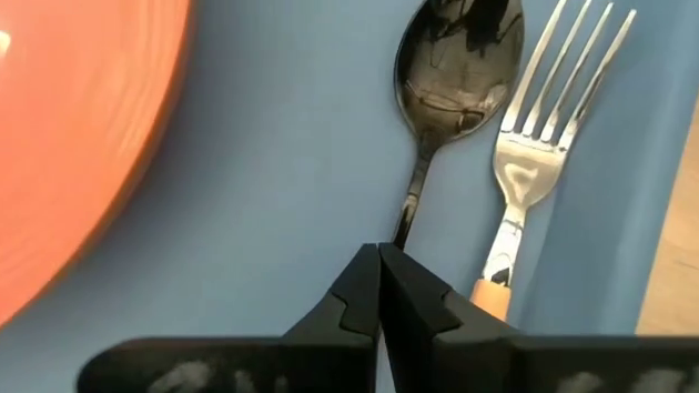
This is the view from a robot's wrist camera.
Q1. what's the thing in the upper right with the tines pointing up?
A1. a fork

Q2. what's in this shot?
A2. A black gripper is reaching toward a dark spoon that lies beside a silver fork with an orange handle on a blue-grey surface, with part of an orange plate or similar round item at the left.

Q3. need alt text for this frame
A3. Robot gripper over a dark spoon and a fork, with a round orange item to the left.

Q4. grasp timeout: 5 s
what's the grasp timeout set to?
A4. The grasp timeout is 5 s.

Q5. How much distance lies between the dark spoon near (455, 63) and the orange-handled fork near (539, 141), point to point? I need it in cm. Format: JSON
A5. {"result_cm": 4}

